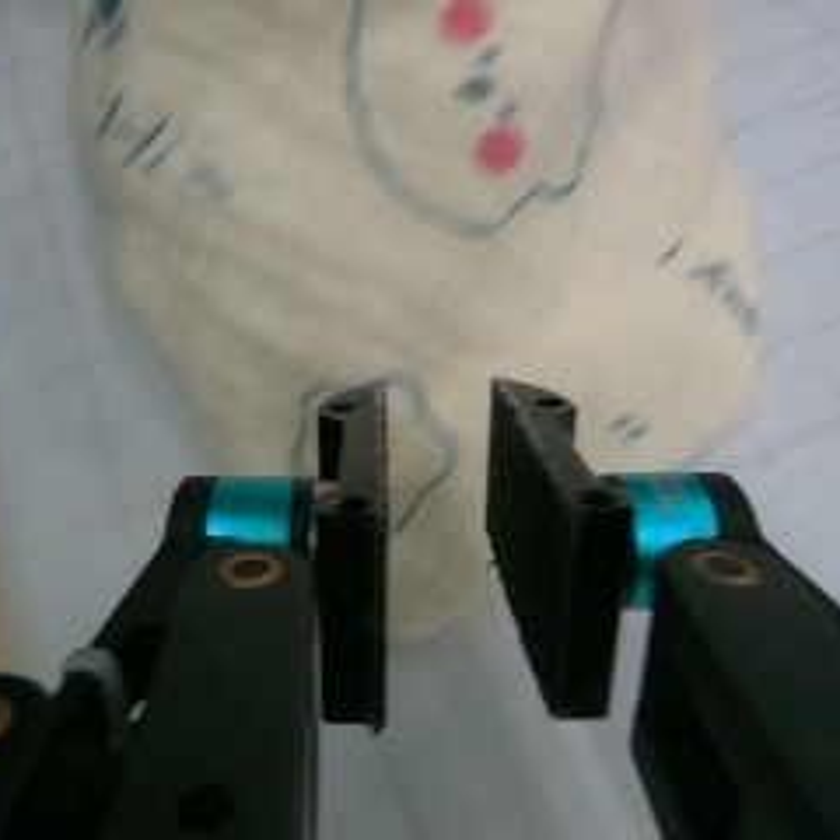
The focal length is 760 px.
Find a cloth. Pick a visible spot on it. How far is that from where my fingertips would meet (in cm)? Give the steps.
Where the fingertips would meet: pixel (419, 463), depth ≈ 11.2 cm
Cloth: pixel (355, 225), depth ≈ 13.7 cm
Forward = object depth − fingertip depth = 13.7 − 11.2 = 2.5 cm
Right of the fingertips ≈ -1.0 cm
Down from the fingertips ≈ -4.1 cm
Straight-line distance = √(forward² + right² + down²) = √(2.5² + (-1.0)² + (-4.1)²) = 4.9 cm
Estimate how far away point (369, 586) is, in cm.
7.4
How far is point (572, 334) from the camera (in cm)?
14.4
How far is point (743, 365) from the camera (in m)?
0.15
